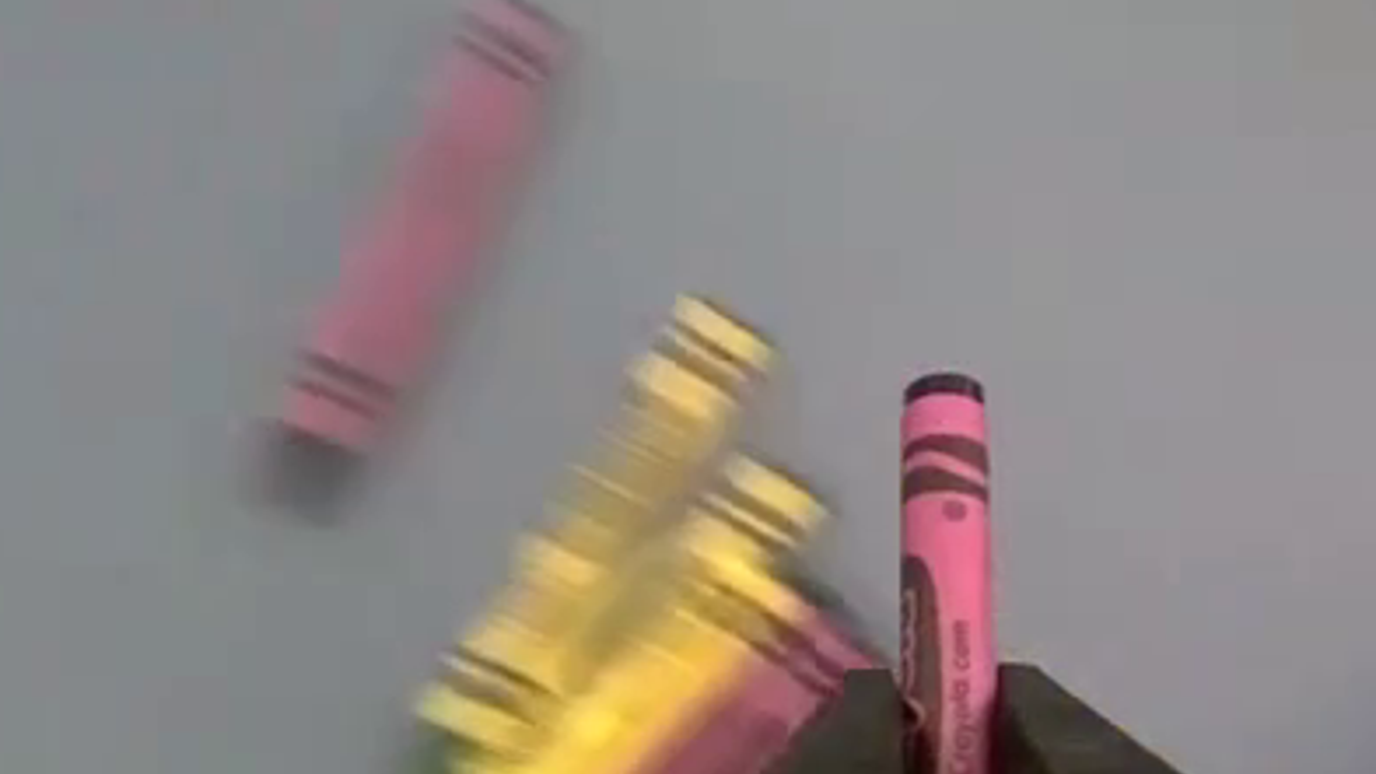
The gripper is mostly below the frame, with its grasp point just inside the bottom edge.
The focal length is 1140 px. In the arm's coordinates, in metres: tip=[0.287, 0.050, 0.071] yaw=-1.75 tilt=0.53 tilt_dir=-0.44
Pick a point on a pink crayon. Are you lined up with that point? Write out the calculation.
Pink crayon: at (943, 646)
Spot straight below the gripper: (834, 721)
Error right in the image ≈ -0.004 m
Error up in the image ≈ 0.006 m
Image right, in the arm's axes = (cos(yaw), sin(yaw)) = (cos(-1.75), sin(-1.75)) = (-0.178, -0.984)
Image up, in the arm's axes = (-sin(yaw), cos(yaw)) = (0.984, -0.178)
Move = error right × image right + error up × image up = -0.004 × (-0.178, -0.984) + 0.006 × (0.984, -0.178) = (0.007, 0.003) m
Target = tip + move = (0.287, 0.050) + (0.007, 0.003) = (0.294, 0.053) m
Length of the move = √(0.007² + 0.003²) = 0.008 m
Lined up (within 0.02 m)? 0.008 < 0.02, so yes
